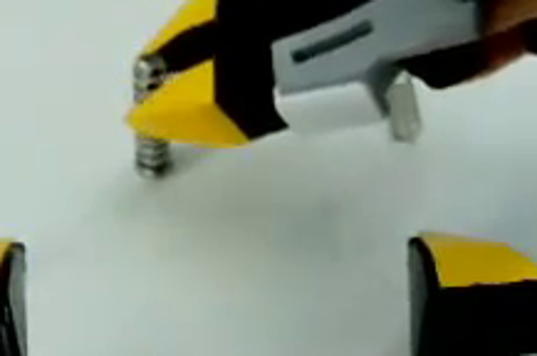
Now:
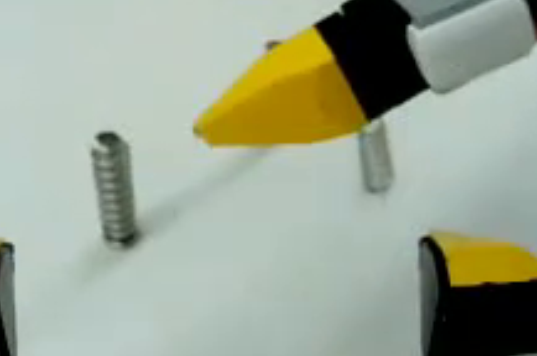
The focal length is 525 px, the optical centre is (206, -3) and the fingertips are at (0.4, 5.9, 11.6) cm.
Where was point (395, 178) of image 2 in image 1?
[422, 127]
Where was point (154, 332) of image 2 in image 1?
[172, 284]
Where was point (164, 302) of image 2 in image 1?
[184, 253]
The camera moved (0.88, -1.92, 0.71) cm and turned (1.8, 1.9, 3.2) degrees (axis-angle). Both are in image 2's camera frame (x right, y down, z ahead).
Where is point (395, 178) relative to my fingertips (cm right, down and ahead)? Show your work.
Match in image 1: (422, 127)
Lens distortion: too large to triangulate
Depth by eye ≈ 24.8 cm
Right of the camera ≈ 9.8 cm
Down from the camera ≈ 9.4 cm
From the fingertips = (right, down, depth) - fingertips = (9.8, 9.4, 24.8) - (0.4, 5.9, 11.6) = (9.4, 3.5, 13.2) cm
Would the fingertips close on that exact spot? no
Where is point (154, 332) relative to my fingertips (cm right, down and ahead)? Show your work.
Match in image 1: (172, 284)
Lens distortion: too large to triangulate
Depth by eye ≈ 17.1 cm
Right of the camera ≈ -2.0 cm
Down from the camera ≈ 12.9 cm
From the fingertips = (right, down, depth) - fingertips = (-2.0, 12.9, 17.1) - (0.4, 5.9, 11.6) = (-2.4, 7.0, 5.5) cm
Would the fingertips close on that exact spot? no
